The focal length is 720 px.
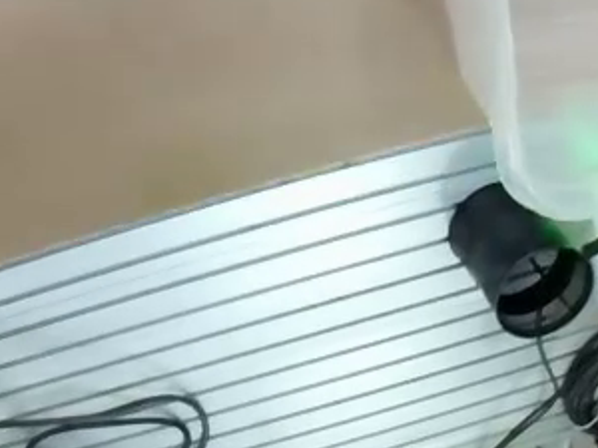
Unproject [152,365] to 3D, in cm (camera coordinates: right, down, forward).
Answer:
(-12.5, 11.9, 59.9)

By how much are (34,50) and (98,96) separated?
3.7cm

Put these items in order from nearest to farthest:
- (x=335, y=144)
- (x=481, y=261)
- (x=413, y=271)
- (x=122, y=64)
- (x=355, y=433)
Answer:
(x=122, y=64)
(x=335, y=144)
(x=481, y=261)
(x=413, y=271)
(x=355, y=433)

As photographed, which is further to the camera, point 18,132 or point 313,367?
point 313,367

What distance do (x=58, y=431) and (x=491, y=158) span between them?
435mm

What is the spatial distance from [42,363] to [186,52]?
355mm

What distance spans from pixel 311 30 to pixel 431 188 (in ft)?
0.875

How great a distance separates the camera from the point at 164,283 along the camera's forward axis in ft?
1.845

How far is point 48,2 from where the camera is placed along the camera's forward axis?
0.975ft

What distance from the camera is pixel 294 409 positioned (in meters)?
0.660

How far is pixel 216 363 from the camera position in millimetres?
612

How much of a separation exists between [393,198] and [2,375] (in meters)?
0.358

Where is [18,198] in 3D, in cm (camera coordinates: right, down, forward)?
(-13.8, -1.6, 34.1)

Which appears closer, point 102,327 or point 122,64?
point 122,64

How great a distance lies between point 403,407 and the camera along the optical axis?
0.690 meters

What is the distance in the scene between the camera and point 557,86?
0.371 meters

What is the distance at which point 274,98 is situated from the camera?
1.131 feet

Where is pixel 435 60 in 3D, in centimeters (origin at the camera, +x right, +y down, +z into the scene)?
(6.7, -8.2, 35.0)

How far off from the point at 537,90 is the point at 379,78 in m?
0.089

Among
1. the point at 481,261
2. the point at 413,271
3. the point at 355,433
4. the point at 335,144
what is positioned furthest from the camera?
the point at 355,433

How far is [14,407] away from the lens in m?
0.586

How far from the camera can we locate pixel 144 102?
332 mm

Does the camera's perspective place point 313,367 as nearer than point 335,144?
No
